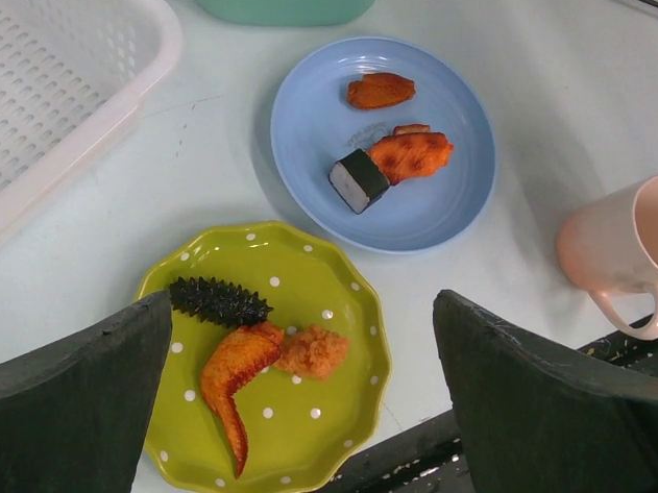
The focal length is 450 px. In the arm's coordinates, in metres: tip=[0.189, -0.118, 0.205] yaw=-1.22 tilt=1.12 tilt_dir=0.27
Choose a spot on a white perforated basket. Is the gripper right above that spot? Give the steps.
White perforated basket: at (9, 76)
Where the gripper would land: (264, 329)
Gap right in the picture ≈ -0.202 m
Gap up in the picture ≈ 0.196 m
Picture right, in the arm's axes = (cos(yaw), sin(yaw)) = (cos(-1.22), sin(-1.22)) = (0.344, -0.939)
Picture up, in the arm's axes = (-sin(yaw), cos(yaw)) = (0.939, 0.344)
Move = gap right * picture right + gap up * picture up = -0.202 * (0.344, -0.939) + 0.196 * (0.939, 0.344) = (0.115, 0.257) m
Target = tip + move = (0.189, -0.118) + (0.115, 0.257) = (0.304, 0.139) m
Distance to move = sqrt(0.115^2 + 0.257^2) = 0.282 m
Lined up (within 0.02 m)? 0.282 >= 0.02, so no
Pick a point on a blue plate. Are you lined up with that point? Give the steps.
Blue plate: at (428, 206)
Where the gripper would land: (264, 329)
Gap right in the picture ≈ 0.144 m
Gap up in the picture ≈ 0.109 m
Picture right, in the arm's axes = (cos(yaw), sin(yaw)) = (cos(-1.22), sin(-1.22)) = (0.344, -0.939)
Picture up, in the arm's axes = (-sin(yaw), cos(yaw)) = (0.939, 0.344)
Move = gap right * picture right + gap up * picture up = 0.144 * (0.344, -0.939) + 0.109 * (0.939, 0.344) = (0.152, -0.098) m
Target = tip + move = (0.189, -0.118) + (0.152, -0.098) = (0.341, -0.216) m
Distance to move = sqrt(0.152^2 + (-0.098)^2) = 0.181 m
Lined up (within 0.02 m)? 0.181 >= 0.02, so no
